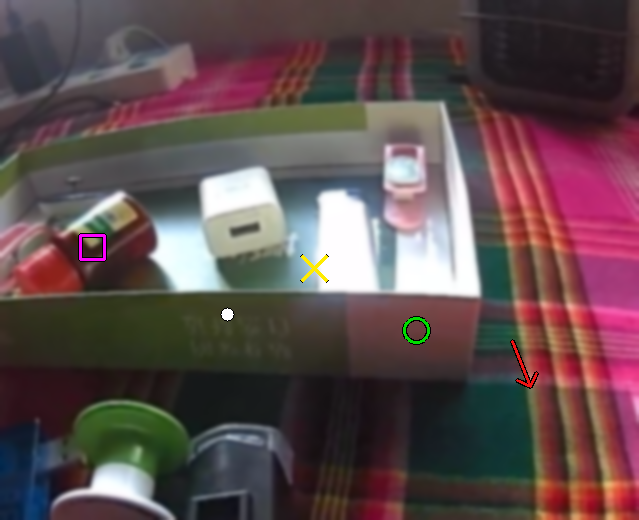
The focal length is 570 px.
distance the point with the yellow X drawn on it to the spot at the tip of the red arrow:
9.5 cm
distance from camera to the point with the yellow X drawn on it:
22.4 cm
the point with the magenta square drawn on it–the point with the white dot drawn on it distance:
7.9 cm
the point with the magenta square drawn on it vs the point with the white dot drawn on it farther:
the point with the magenta square drawn on it
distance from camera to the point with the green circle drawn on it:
16.2 cm
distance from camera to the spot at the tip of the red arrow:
16.9 cm
